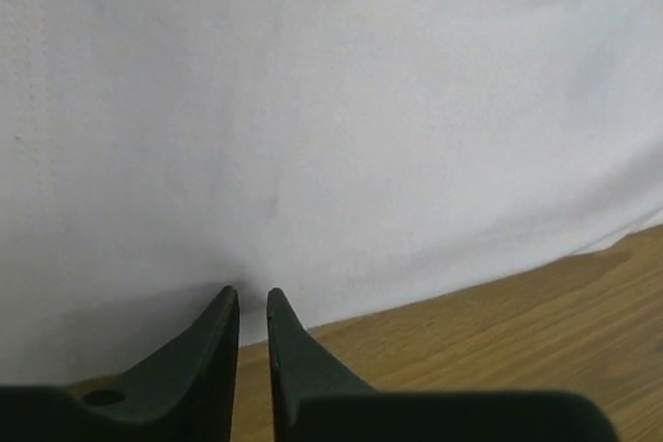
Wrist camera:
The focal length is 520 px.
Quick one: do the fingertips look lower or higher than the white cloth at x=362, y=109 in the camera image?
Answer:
lower
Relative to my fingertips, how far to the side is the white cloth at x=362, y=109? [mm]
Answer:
32 millimeters right
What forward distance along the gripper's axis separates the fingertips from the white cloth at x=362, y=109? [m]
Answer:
0.042 meters
